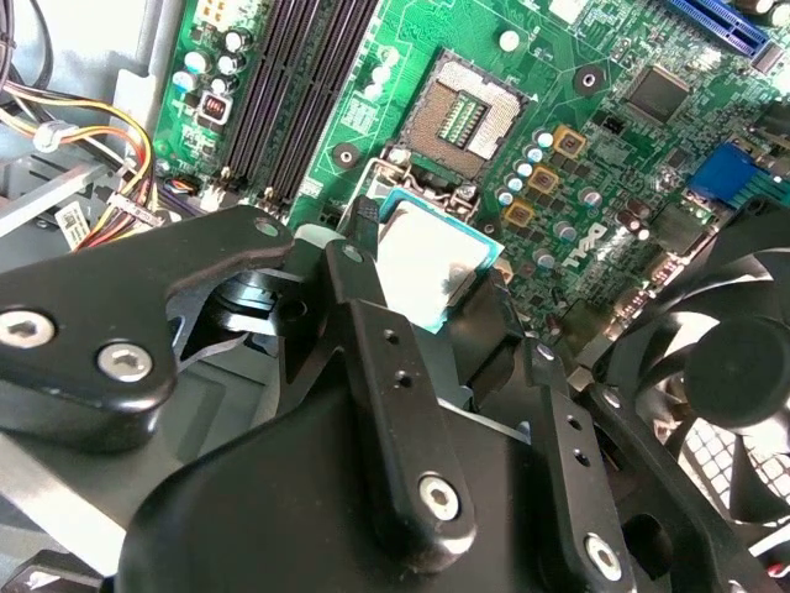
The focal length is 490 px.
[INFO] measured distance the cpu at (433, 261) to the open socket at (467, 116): 90mm.
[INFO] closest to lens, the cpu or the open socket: The cpu.
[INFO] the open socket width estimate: 41mm.
